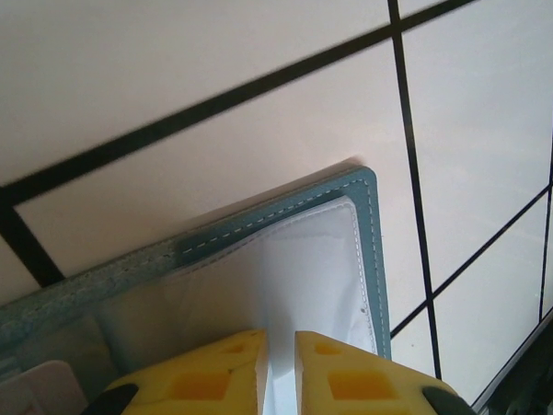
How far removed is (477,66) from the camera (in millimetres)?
123

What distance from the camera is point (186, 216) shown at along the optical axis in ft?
0.254

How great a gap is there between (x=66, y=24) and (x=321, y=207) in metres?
0.066

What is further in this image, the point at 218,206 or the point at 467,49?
the point at 467,49

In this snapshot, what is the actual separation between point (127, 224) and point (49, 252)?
0.014 m

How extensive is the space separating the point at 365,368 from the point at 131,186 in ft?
0.188

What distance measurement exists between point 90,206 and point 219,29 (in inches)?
1.66

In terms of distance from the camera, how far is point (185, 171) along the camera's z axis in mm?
75

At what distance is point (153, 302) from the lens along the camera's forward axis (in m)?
0.076

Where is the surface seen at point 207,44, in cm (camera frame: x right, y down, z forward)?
(-1.4, -3.2, 7.2)

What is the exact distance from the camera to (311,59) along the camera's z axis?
0.086 m

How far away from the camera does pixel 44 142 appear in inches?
2.37

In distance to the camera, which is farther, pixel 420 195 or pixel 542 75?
pixel 542 75

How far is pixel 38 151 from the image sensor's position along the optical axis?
60 mm

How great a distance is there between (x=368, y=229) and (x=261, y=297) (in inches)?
1.54

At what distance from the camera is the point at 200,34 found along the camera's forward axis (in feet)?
0.231

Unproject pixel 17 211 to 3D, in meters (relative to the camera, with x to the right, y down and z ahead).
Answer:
(-0.044, 0.001, 0.060)

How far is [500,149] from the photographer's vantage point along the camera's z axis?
14.6cm

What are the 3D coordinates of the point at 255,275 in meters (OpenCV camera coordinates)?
(-0.005, 0.017, 0.090)

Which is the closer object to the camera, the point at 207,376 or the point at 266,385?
the point at 207,376

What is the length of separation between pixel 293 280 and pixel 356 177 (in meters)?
0.033

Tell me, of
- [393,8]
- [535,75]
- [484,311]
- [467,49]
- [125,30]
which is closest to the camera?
[125,30]

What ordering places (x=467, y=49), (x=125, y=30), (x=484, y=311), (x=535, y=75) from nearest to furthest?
1. (x=125, y=30)
2. (x=467, y=49)
3. (x=535, y=75)
4. (x=484, y=311)
